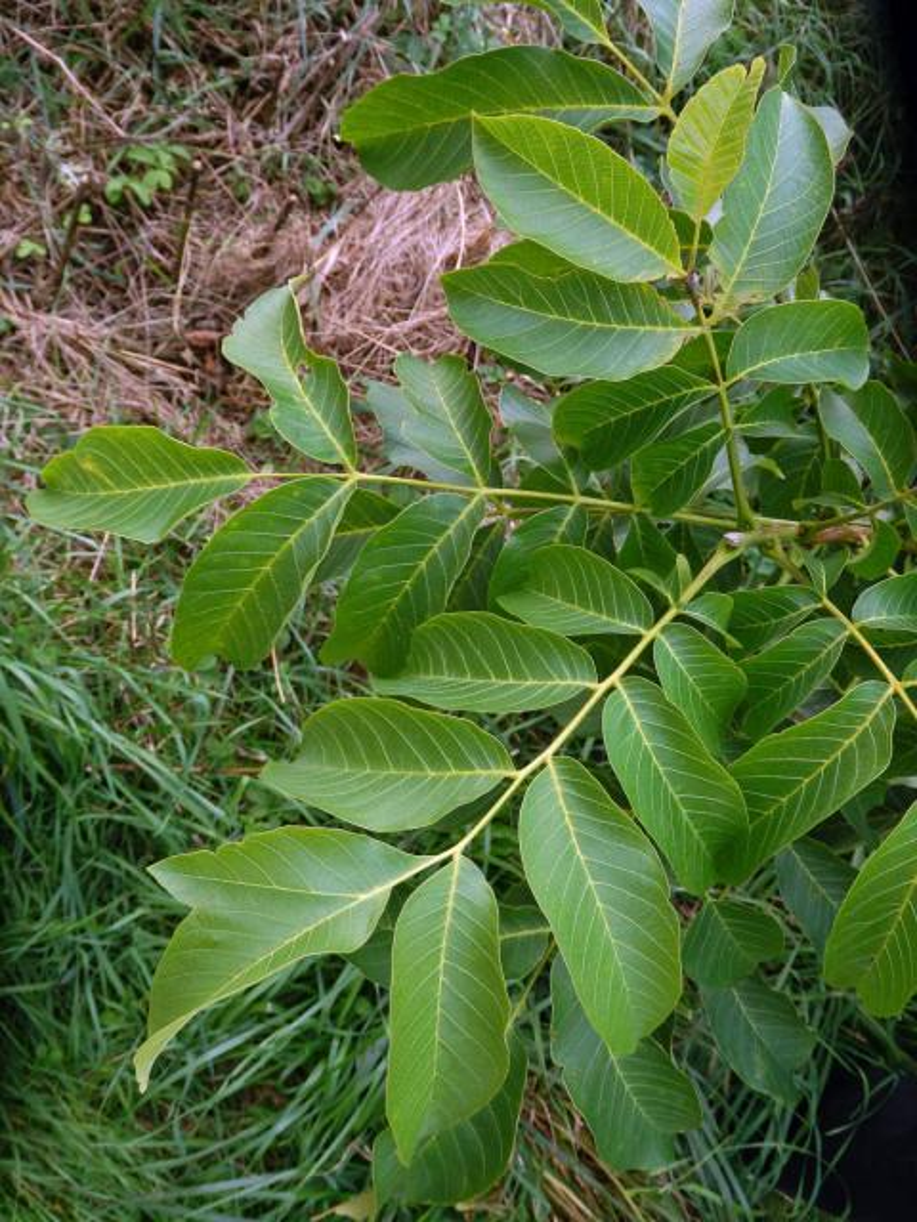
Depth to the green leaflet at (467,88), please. 65.7 cm
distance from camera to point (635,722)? 65.6 cm
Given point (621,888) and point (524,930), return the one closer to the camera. point (621,888)
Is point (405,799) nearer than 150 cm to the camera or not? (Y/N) Y
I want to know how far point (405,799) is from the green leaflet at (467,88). 27.0 cm
